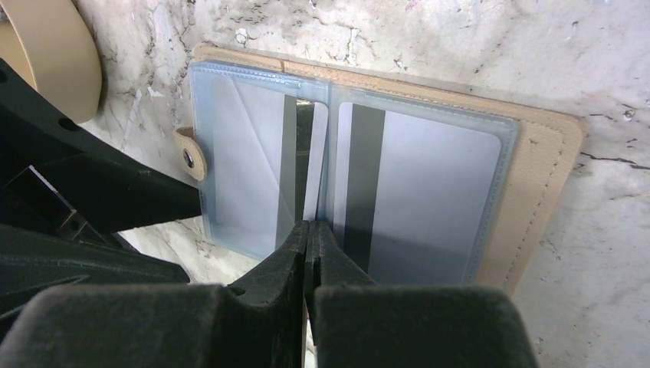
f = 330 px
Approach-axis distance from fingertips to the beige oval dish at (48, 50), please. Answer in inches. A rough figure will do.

5 in from the fingertips.

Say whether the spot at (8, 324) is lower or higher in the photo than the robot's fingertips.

The spot at (8, 324) is lower in the photo.

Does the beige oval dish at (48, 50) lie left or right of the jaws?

Left, that's it.

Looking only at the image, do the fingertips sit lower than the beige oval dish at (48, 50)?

Yes.

